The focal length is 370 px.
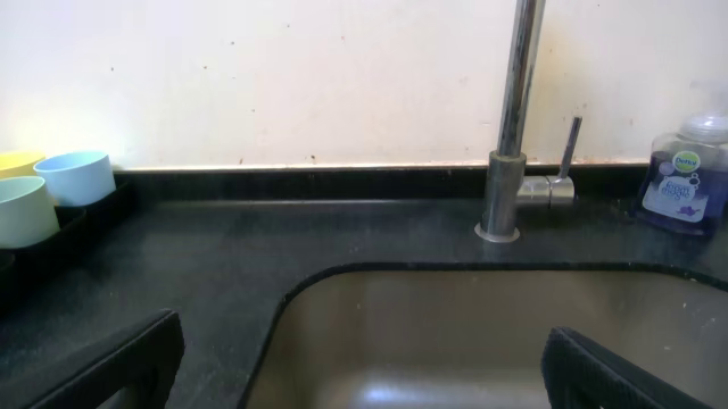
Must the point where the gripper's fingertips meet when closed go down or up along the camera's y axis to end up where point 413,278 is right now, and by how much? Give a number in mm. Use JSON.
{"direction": "down", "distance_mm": 34}

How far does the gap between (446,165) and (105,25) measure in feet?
1.484

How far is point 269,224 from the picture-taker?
45.8cm

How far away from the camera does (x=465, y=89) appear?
0.455 metres

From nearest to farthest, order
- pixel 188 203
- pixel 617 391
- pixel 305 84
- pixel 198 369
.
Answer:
pixel 617 391, pixel 198 369, pixel 305 84, pixel 188 203

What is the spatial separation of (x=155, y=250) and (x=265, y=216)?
0.130 m

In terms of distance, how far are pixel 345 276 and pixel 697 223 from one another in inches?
15.09

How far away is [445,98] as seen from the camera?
461 millimetres

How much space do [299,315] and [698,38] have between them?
530mm

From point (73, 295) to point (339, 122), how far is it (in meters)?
0.339

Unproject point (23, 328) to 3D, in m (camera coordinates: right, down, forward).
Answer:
(-0.289, 0.103, 0.316)

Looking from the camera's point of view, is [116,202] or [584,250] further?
[116,202]

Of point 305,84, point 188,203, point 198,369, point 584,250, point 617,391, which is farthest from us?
point 188,203

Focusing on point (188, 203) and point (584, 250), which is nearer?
point (584, 250)

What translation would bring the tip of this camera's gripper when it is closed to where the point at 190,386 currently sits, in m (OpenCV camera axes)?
(-0.120, 0.091, 0.161)

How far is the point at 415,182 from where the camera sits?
0.489 m

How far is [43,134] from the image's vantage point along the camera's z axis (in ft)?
1.675

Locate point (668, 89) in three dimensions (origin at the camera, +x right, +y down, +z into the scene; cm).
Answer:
(36.7, -14.3, 44.3)

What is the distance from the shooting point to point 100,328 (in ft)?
1.031

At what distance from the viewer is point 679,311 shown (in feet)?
1.110

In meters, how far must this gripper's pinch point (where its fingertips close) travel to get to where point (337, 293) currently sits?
0.271

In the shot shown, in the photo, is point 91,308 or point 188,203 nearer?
point 91,308

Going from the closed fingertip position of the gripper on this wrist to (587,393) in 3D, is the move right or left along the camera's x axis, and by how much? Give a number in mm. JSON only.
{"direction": "right", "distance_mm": 48}

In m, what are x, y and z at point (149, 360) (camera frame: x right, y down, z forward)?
(-0.047, 0.034, 0.082)

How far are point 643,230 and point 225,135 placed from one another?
0.519m

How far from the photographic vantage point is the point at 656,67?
433 millimetres

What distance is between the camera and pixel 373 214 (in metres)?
0.470
